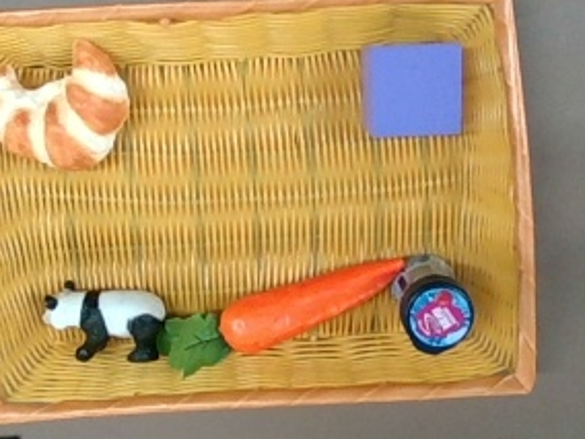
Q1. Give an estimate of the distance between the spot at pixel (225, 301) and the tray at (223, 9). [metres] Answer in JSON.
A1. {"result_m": 0.22}

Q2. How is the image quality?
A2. The photo is evenly lit but a little soft and low in resolution.

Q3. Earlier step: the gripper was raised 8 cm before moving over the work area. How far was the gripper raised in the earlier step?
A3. It was raised 8 cm.

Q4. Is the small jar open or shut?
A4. The jar is shut, with its lid on.

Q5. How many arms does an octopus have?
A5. An octopus has eight arms.

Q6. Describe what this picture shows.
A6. A woven yellow basket seen from above holds a toy panda, a carrot with a green leafy top, a croissant-like item, a purple-blue block and a small jar with a dark-rimmed lid.

